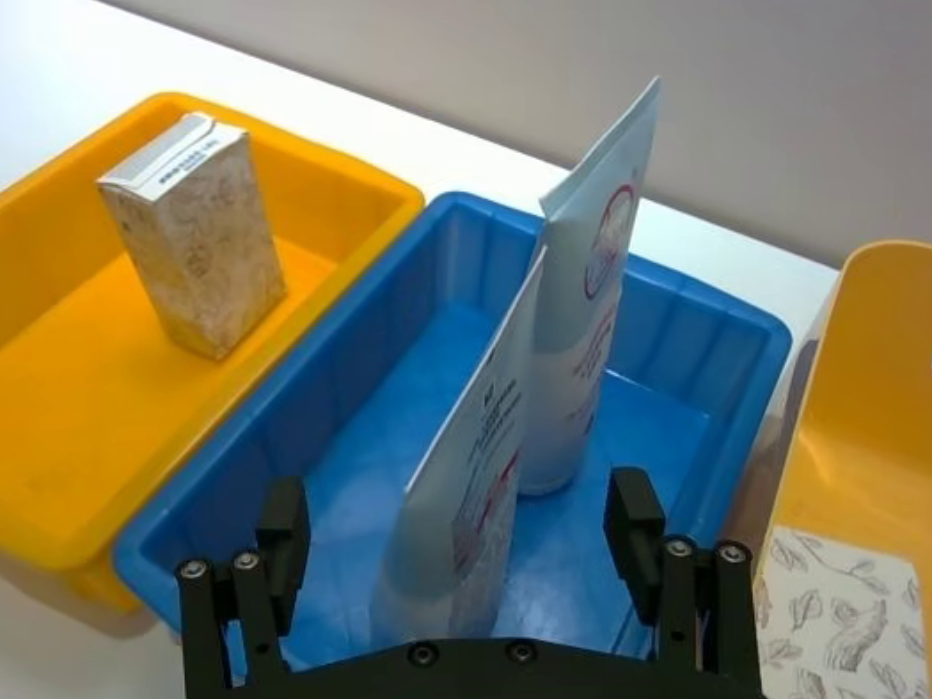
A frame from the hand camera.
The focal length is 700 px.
Prompt: Tell me if the small tan mottled carton at (196,231) would slide into a 100 millimetres opening without touching the sides.
(1) No
(2) Yes
Response: 2

Prompt: If you measured from the camera, would the low yellow bin at (2,421) or the pale grey leaf-printed carton at (840,676) be closer?
(1) the pale grey leaf-printed carton
(2) the low yellow bin
Response: 1

Prompt: Okay, and how long is the small tan mottled carton at (196,231)?
(1) 56 millimetres
(2) 30 millimetres
(3) 105 millimetres
Response: 3

Prompt: I'm wondering how far the pale grey leaf-printed carton at (840,676) is from the tall yellow bin at (909,401).
(1) 133 millimetres
(2) 80 millimetres
Response: 1

